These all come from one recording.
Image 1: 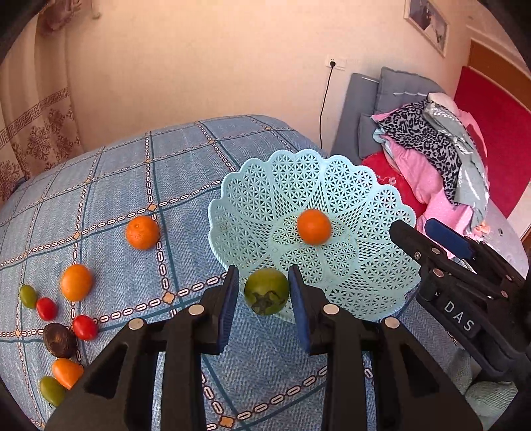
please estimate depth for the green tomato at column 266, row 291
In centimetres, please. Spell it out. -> eleven centimetres
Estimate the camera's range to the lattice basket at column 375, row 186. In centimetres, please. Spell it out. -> twenty-three centimetres
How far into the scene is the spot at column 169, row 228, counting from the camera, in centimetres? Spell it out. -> twenty-two centimetres
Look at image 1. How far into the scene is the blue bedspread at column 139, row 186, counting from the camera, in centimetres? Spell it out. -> twenty-six centimetres
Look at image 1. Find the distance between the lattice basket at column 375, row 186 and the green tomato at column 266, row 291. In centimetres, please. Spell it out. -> twenty centimetres
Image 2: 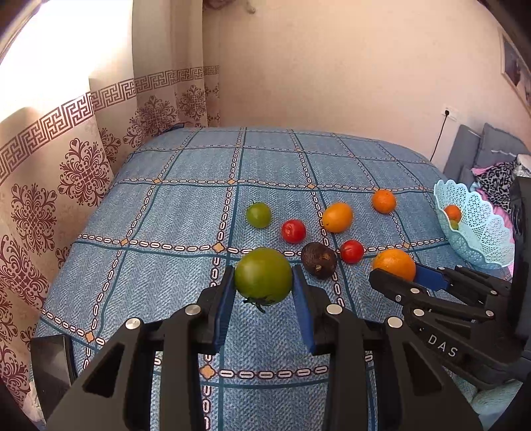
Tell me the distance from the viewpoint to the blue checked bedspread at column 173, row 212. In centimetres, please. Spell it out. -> twenty-six centimetres
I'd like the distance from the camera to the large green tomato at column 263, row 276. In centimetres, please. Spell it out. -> eleven centimetres
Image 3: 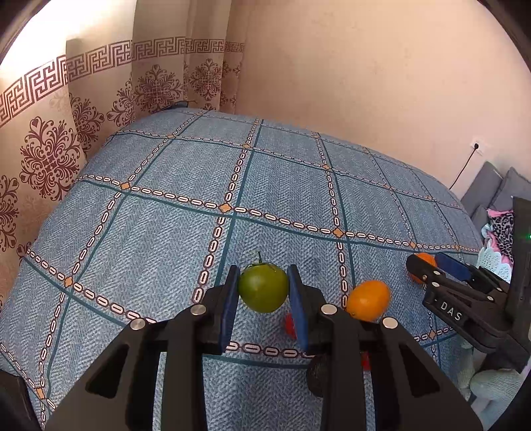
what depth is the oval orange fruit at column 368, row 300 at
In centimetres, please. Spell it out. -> fourteen centimetres
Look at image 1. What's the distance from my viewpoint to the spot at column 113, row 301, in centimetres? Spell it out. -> fifteen centimetres
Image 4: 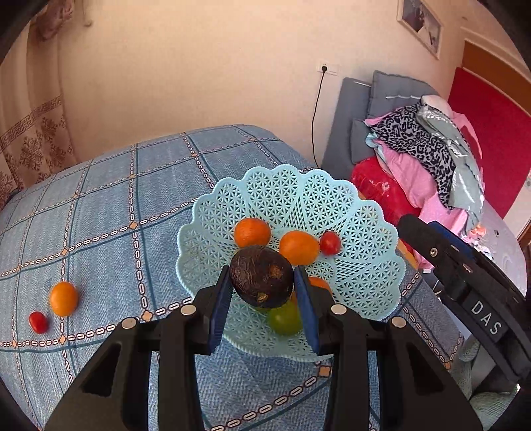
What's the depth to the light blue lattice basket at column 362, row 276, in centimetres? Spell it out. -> nineteen centimetres
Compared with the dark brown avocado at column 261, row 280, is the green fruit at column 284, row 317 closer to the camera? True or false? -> false
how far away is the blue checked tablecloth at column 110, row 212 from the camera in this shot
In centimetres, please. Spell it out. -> twenty-four centimetres
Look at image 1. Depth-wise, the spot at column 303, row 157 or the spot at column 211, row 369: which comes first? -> the spot at column 211, row 369
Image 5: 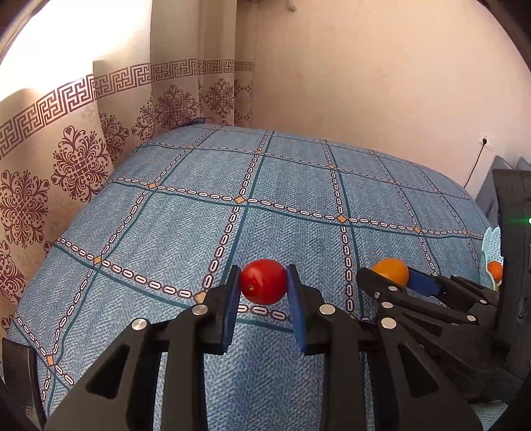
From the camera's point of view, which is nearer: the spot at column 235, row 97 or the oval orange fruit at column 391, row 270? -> the oval orange fruit at column 391, row 270
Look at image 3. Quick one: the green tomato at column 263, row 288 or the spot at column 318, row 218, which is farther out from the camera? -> the spot at column 318, row 218
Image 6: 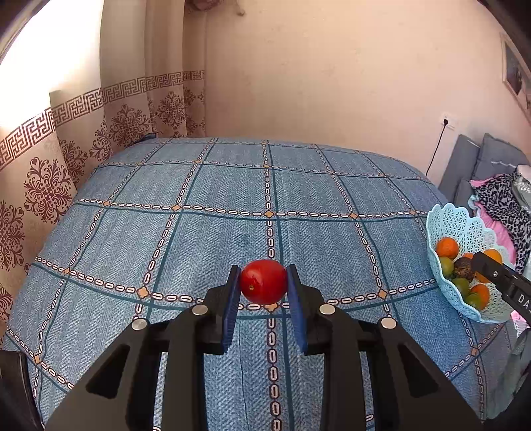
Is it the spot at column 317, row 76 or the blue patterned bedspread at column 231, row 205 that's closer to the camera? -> the blue patterned bedspread at column 231, row 205
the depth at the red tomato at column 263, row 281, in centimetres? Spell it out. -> eleven centimetres
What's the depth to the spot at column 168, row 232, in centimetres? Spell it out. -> twenty-three centimetres
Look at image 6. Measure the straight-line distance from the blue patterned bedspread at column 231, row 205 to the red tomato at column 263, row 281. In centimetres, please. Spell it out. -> eighteen centimetres
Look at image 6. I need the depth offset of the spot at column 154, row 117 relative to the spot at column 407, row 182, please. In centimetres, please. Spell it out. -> seventeen centimetres
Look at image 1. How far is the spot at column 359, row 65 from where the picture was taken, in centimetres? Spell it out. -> one hundred four centimetres
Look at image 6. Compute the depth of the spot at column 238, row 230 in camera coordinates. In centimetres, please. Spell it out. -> twenty-five centimetres
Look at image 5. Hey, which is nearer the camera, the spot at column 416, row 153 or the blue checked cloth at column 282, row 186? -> the blue checked cloth at column 282, row 186
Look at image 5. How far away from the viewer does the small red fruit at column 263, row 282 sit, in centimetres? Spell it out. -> eleven centimetres
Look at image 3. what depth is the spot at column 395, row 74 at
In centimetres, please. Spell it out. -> sixty-five centimetres
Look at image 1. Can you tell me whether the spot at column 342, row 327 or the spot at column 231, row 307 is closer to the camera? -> the spot at column 342, row 327
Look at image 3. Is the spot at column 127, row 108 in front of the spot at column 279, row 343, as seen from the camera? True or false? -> false
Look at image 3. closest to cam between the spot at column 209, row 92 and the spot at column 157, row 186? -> the spot at column 157, row 186
